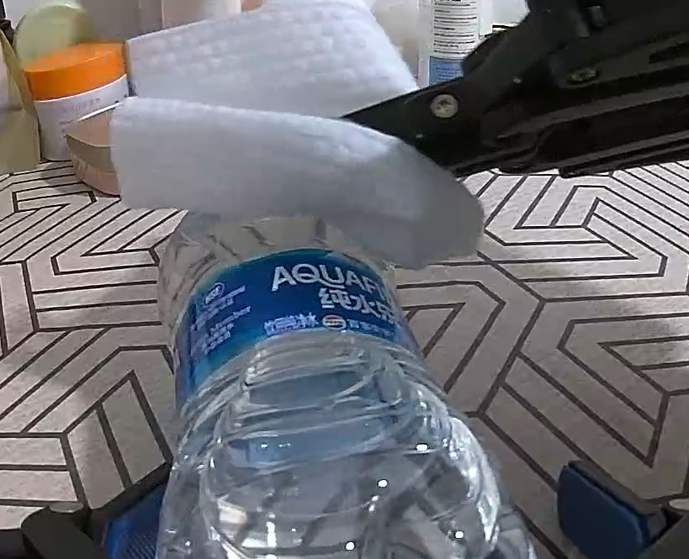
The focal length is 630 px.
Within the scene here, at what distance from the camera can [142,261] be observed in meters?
0.259

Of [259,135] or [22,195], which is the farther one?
[22,195]

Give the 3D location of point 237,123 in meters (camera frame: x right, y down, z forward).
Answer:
(-0.024, -0.036, 0.139)

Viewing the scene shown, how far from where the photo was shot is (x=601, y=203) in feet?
0.950

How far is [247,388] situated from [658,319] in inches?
6.77

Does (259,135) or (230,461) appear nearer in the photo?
(230,461)

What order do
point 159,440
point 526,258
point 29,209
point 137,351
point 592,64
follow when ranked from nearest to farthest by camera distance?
point 592,64 < point 159,440 < point 137,351 < point 526,258 < point 29,209

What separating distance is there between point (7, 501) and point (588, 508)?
15.6cm

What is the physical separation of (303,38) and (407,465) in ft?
0.354

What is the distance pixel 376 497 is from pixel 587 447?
9.9 cm

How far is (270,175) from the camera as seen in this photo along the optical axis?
0.141m

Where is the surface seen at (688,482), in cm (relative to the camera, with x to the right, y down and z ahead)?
(9.9, 5.7, 15.4)

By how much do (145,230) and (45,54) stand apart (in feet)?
0.613

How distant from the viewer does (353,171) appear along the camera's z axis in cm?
13.6

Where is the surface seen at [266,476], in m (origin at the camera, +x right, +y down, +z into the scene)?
(-0.013, 0.031, 0.096)

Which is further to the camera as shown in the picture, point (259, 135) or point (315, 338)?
point (259, 135)

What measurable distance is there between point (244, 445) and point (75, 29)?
378 millimetres

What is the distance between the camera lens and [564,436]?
172 millimetres

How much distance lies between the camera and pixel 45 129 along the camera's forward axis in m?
0.348

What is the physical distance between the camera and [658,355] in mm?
199

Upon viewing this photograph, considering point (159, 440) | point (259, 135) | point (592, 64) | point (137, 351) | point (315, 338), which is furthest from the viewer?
point (137, 351)

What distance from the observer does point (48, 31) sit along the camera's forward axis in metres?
0.365

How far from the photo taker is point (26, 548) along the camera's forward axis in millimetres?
82
